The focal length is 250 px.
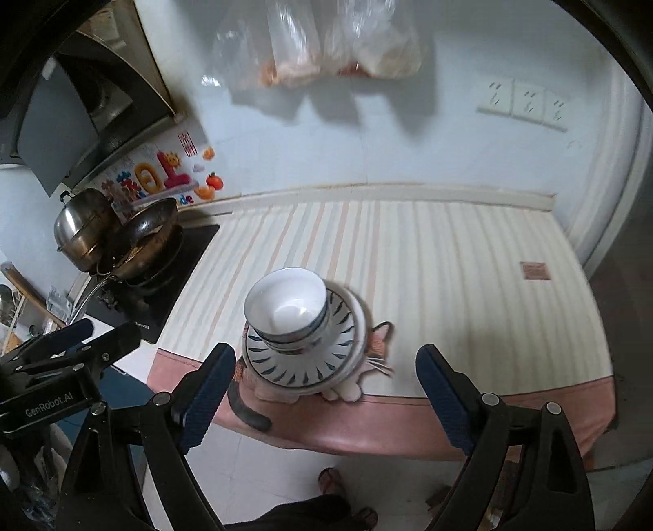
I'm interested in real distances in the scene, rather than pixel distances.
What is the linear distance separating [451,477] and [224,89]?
1522 millimetres

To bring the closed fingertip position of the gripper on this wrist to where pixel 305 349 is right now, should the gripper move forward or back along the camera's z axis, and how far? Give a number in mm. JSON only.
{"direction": "forward", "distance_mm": 204}

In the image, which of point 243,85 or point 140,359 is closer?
point 243,85

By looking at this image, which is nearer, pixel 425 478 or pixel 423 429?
pixel 423 429

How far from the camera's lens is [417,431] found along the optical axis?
29.5cm

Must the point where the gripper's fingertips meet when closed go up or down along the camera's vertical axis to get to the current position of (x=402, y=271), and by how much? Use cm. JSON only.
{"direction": "up", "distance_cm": 4.8}

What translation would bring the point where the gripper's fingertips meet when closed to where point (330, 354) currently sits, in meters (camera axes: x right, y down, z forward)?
(0.006, 0.081, 0.243)

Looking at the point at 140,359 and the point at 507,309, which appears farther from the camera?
the point at 140,359

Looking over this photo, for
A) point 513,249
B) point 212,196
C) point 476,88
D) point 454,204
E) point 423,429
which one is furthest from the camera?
point 212,196

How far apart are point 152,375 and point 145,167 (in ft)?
2.200

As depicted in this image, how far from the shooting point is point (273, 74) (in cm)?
35.7

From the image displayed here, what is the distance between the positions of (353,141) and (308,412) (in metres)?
0.556

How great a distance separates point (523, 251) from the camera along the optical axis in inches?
17.27

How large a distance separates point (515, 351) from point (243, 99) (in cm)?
75.7

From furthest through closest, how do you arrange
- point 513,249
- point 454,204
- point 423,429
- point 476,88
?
point 454,204
point 513,249
point 476,88
point 423,429

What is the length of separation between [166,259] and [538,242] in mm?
940

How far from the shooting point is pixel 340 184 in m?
0.629

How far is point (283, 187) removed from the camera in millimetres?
666

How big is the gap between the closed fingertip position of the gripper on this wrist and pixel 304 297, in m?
0.250

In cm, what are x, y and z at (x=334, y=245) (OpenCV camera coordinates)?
(1.7, -7.1, 55.5)

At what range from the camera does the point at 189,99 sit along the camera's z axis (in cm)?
45.1

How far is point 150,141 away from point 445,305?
0.900 metres

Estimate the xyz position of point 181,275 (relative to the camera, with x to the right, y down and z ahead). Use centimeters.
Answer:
(-39.4, -0.7, 60.7)

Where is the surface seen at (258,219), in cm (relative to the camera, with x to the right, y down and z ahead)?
(-19.2, -16.5, 68.3)

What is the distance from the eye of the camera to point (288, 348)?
320 millimetres

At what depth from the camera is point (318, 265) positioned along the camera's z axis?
52.7cm

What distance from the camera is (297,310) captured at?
0.388 metres
